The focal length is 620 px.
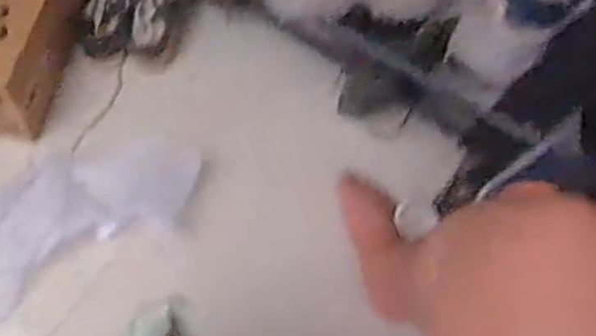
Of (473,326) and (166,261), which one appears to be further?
(166,261)

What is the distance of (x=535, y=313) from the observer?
0.76 metres

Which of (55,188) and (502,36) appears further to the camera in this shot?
(55,188)

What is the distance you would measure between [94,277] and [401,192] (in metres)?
0.49

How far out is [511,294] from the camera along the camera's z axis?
77.3 cm

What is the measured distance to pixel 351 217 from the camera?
2.948 feet

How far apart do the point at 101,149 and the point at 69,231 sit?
0.507ft

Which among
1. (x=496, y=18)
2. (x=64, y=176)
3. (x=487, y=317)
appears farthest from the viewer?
(x=64, y=176)

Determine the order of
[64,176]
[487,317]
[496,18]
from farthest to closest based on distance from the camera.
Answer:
[64,176], [487,317], [496,18]

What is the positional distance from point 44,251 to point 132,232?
0.421ft

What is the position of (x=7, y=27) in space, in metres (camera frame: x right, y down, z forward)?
(-0.400, -0.194, 0.796)

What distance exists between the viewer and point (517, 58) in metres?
0.71

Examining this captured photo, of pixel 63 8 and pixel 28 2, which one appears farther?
pixel 63 8

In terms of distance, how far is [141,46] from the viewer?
3.176 ft

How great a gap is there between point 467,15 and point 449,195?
0.28 m

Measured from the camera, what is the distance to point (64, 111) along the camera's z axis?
92.3cm

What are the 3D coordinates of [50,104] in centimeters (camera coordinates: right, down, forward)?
(-38.3, -9.9, 90.8)

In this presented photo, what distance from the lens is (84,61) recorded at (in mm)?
957

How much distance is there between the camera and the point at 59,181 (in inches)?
34.01

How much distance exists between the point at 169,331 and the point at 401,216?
51.1 centimetres

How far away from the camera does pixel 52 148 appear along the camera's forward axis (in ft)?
2.93

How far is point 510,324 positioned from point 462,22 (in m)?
0.35

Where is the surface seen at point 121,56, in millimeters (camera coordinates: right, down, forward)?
(-291, -183, 980)
